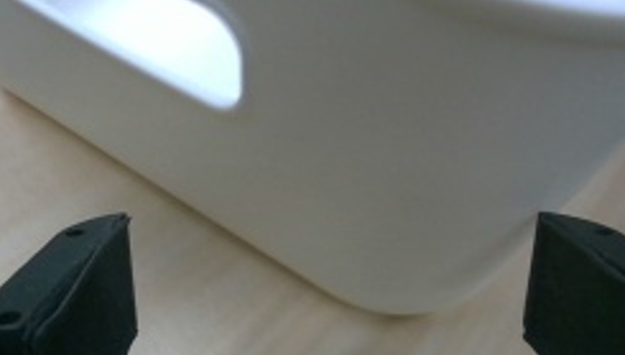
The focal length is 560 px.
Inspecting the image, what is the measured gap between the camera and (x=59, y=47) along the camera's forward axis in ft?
0.40

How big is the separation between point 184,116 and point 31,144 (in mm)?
84

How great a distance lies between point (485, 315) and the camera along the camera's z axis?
0.490 feet

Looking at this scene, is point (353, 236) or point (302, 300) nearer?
point (353, 236)

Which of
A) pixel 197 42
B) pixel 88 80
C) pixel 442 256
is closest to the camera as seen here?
pixel 442 256

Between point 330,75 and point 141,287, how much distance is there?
0.293 ft

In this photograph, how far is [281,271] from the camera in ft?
0.49

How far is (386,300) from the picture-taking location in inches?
5.05

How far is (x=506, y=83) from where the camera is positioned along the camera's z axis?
0.218ft

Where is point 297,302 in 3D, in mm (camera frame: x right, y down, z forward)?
(-4, 33, 144)

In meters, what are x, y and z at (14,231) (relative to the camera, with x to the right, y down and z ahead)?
(-0.081, 0.015, 0.145)

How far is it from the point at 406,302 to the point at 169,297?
60 millimetres

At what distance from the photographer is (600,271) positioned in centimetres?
7.9

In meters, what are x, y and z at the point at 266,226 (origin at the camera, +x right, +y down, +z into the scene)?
(-0.010, 0.011, 0.121)

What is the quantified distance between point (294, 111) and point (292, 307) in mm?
72

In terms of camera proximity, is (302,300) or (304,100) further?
(302,300)

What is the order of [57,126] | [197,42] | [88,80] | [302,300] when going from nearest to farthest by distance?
[88,80] < [302,300] < [57,126] < [197,42]

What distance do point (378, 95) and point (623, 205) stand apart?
0.14m

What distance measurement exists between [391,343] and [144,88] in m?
0.09

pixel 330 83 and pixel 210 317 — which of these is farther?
pixel 210 317

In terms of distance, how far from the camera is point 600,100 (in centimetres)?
8.0

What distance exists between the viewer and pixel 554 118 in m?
0.08

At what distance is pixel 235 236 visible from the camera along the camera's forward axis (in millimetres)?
153
